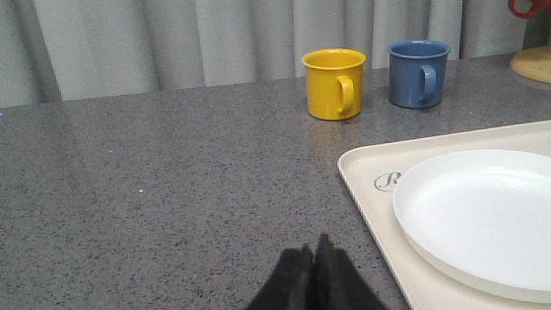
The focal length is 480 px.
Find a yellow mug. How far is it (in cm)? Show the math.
Pixel: (334, 84)
Edge pixels: (306, 84), (363, 84)
Apparent size = 363 − 306 = 57 px
Physical size ≈ 6.9 cm
Depth = focal length × physical size / apparent size = 480 × 6.9 / 57 = 58.1 cm
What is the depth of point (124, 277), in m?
0.354
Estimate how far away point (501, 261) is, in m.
0.350
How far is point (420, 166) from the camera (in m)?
0.442
